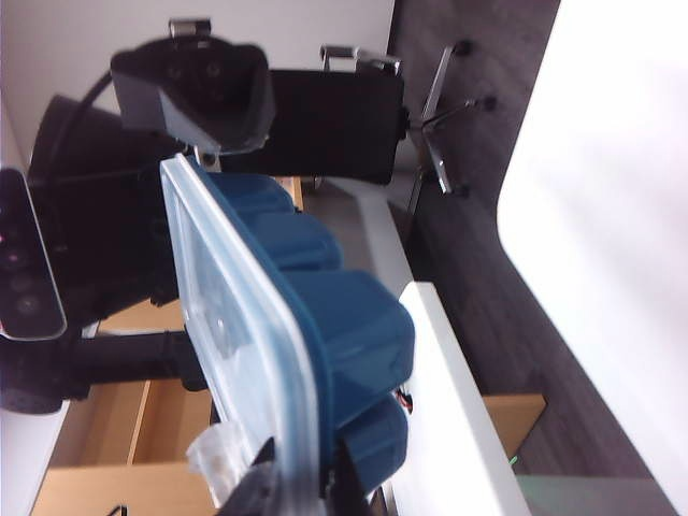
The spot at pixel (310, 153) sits 196.2 cm from the camera.
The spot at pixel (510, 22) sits 170.6 cm from the camera.
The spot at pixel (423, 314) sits 48.5 cm from the camera.
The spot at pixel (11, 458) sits 278.8 cm from the camera.
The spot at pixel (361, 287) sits 11.0 cm from the camera.
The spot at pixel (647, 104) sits 30.6 cm from the camera.
